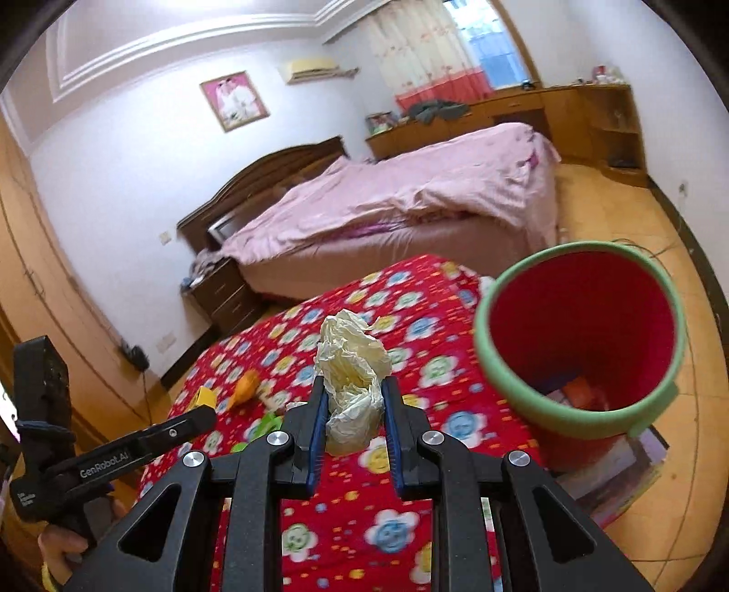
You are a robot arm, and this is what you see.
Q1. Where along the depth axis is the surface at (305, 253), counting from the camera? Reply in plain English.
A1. It's about 131.6 cm away.

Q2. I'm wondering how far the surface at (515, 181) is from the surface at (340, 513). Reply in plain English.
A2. roughly 91.2 cm

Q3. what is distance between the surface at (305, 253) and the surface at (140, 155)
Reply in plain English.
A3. roughly 182.4 cm

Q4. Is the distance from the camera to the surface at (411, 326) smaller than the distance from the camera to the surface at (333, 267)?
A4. yes

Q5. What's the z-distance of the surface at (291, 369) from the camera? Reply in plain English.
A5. Depth: 39.1 cm.

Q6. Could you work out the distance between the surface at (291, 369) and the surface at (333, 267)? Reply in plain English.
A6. My estimate is 89.7 cm.

